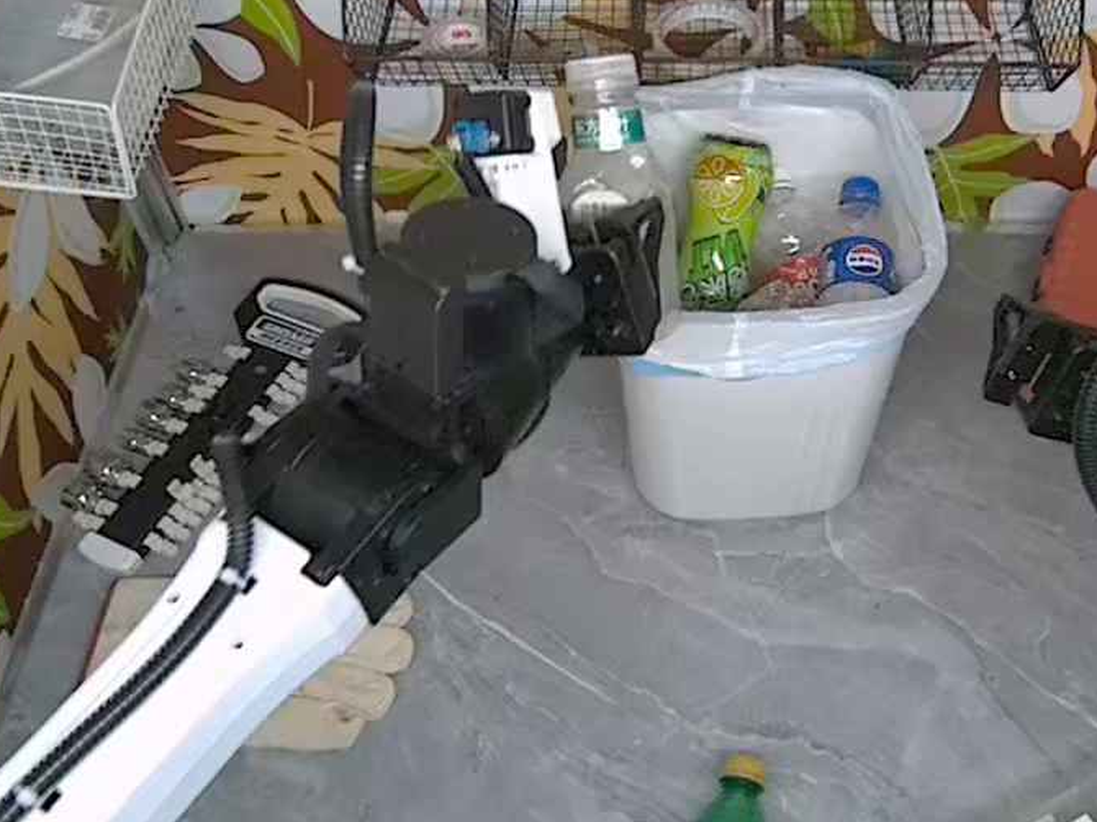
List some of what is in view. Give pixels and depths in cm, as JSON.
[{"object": "clear tape roll", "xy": [691, 27], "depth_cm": 99.8}, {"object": "white wire basket", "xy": [30, 30], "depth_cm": 86.3}]
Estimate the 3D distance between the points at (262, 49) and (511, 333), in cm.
71.9
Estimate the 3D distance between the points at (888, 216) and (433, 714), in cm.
51.7
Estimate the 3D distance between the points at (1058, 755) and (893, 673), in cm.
13.3
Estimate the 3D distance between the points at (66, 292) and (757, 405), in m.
0.646
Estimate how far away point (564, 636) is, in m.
0.950
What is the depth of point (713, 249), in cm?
91.7
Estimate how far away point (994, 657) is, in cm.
94.4
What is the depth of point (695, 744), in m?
0.898
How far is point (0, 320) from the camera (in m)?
0.976
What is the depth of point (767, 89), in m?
0.898
